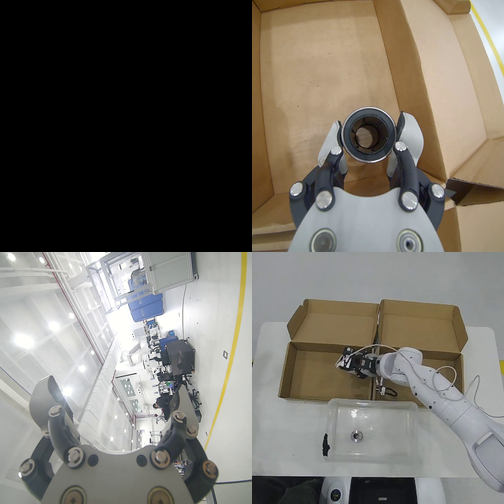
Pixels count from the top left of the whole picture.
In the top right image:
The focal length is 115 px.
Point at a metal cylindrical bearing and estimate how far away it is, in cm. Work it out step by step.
Location: (368, 154)
Edges: (364, 162), (372, 107)
Size in pixels = sqrt((372 - 364)^2 + (162 - 107)^2) = 56 px
Physical size ≈ 5.1 cm
Depth = focal length * physical size / size in pixels = 115 * 5.1 / 56 = 10.5 cm
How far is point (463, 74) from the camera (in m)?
0.213
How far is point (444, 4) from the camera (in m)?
0.224
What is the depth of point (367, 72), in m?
0.184
